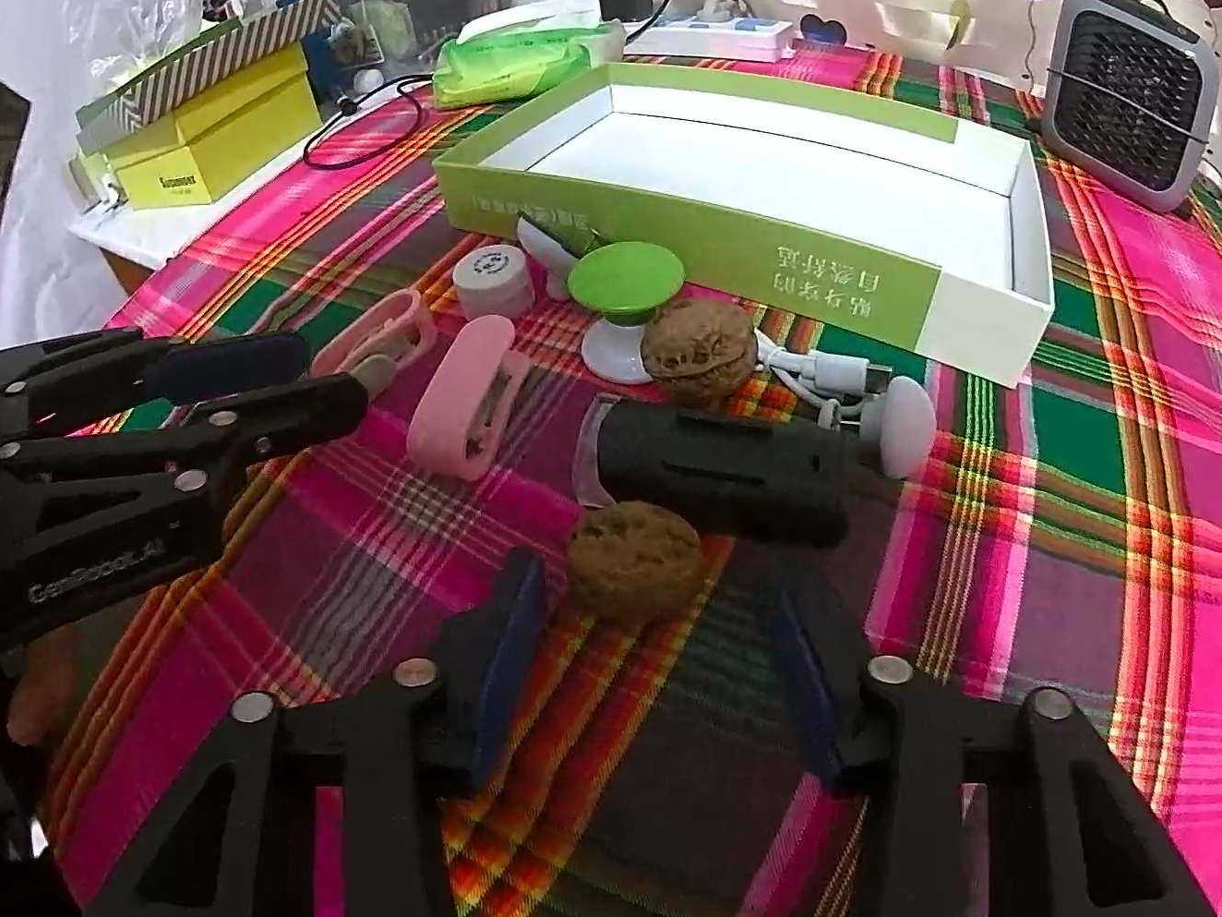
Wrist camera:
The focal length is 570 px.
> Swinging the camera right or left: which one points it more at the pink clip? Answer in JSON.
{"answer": "left"}
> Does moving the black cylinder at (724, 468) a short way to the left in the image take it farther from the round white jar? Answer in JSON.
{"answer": "no"}
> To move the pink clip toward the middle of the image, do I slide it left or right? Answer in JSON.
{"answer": "right"}
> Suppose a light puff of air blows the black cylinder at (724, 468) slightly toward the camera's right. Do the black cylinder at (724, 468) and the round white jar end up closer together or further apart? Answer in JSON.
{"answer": "further apart"}
